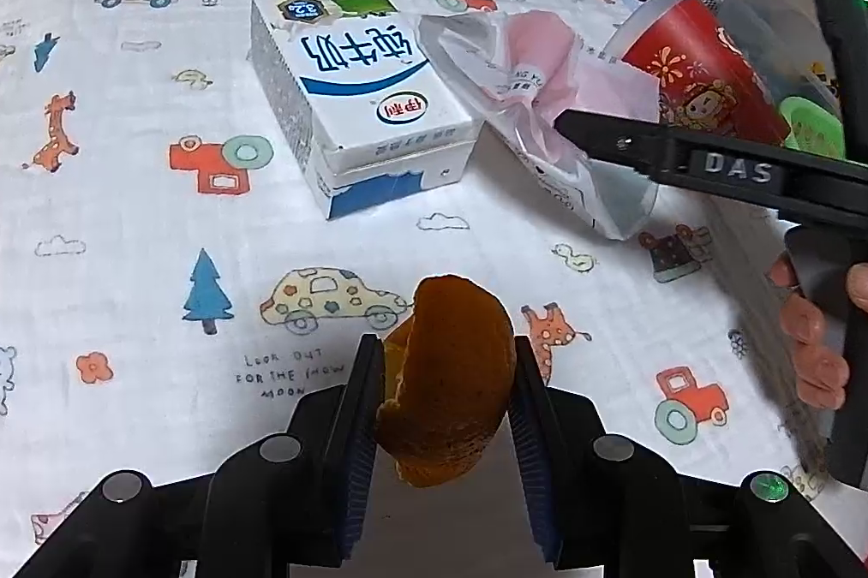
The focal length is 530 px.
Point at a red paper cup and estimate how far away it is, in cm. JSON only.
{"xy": [709, 86], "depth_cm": 27.1}
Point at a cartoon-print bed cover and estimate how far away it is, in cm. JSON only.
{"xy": [10, 302], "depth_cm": 14.5}
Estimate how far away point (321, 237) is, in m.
0.201
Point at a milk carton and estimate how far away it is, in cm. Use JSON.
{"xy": [372, 125], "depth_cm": 18.6}
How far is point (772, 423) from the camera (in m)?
0.202
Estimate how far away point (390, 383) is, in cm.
11.0
